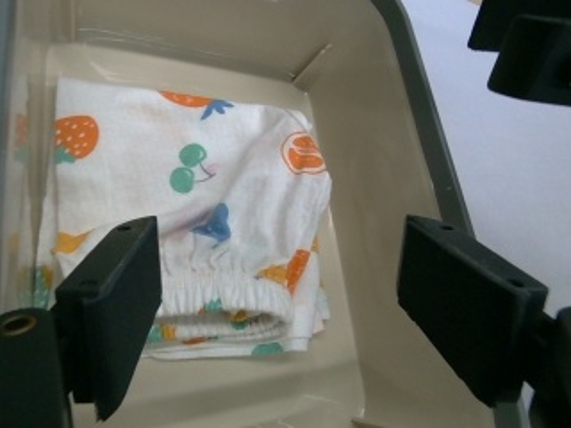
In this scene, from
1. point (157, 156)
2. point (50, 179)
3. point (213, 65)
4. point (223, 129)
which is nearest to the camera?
point (50, 179)

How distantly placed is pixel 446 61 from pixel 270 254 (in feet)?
1.08

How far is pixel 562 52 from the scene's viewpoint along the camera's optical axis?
118 millimetres

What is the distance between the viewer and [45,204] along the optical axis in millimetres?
169

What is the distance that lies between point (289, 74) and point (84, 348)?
0.811ft

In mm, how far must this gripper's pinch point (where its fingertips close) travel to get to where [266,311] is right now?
72

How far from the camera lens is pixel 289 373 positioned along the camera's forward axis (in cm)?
21.2

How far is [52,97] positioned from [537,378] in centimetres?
21.6

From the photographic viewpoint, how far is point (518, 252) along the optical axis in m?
0.36

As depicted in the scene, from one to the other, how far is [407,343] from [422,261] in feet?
0.45

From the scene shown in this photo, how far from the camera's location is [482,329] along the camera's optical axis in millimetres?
76

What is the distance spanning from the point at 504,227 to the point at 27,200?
1.218 feet

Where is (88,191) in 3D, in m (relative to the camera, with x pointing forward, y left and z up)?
(0.176, 0.094, 0.011)

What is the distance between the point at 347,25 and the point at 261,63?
0.06m

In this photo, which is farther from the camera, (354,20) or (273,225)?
(354,20)

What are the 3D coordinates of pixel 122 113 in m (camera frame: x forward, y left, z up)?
(0.195, 0.086, 0.053)

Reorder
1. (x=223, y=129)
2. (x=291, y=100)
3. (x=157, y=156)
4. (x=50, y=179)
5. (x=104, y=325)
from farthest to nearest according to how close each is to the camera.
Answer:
(x=291, y=100), (x=223, y=129), (x=157, y=156), (x=50, y=179), (x=104, y=325)

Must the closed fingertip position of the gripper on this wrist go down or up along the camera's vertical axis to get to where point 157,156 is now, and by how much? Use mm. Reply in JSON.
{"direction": "up", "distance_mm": 37}

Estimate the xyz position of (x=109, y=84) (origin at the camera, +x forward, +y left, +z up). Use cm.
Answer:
(19.9, 9.5, 7.0)

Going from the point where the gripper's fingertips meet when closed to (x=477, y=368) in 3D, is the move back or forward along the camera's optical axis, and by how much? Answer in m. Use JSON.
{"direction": "back", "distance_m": 0.035}

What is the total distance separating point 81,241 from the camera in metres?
0.17

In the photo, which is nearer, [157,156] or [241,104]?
[157,156]

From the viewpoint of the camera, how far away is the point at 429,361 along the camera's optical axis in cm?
20.1

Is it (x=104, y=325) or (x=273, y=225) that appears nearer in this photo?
(x=104, y=325)

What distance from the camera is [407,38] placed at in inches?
8.58

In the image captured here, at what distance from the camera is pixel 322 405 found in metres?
0.22

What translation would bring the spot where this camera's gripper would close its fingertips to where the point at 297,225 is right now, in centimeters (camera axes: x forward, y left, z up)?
(8.6, -0.6, 0.1)
